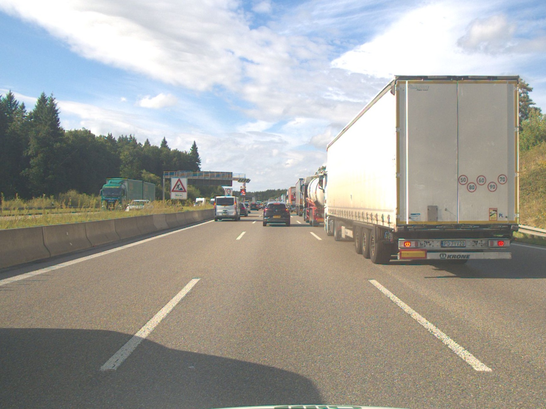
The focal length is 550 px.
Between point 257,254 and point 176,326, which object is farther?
point 257,254

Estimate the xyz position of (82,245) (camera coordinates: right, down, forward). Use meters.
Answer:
(-6.24, 1.29, 18.26)

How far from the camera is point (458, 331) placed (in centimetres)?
659

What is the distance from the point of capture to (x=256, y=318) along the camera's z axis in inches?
291

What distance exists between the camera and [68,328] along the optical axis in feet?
22.4

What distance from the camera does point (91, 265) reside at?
44.3ft

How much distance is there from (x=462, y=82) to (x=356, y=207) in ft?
19.8

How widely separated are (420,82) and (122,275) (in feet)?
23.9

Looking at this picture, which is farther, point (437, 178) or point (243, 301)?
point (437, 178)

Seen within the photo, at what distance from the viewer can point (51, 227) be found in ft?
53.4

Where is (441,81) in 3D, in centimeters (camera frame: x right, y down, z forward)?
(346, -241, 1122)

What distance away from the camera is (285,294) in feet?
30.5

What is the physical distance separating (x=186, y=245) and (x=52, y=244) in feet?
16.3

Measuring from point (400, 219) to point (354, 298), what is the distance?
2.78 meters

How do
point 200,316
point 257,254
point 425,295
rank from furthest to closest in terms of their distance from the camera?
point 257,254, point 425,295, point 200,316

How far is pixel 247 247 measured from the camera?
18951 millimetres

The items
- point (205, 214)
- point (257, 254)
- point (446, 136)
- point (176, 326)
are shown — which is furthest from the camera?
point (205, 214)

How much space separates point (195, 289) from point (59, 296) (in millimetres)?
2211

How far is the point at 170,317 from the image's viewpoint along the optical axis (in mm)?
7413

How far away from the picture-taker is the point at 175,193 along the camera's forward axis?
42653 millimetres

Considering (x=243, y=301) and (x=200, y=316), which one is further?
(x=243, y=301)

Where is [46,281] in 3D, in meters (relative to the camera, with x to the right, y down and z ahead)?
(-4.41, 1.42, 10.87)

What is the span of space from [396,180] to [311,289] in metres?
3.03
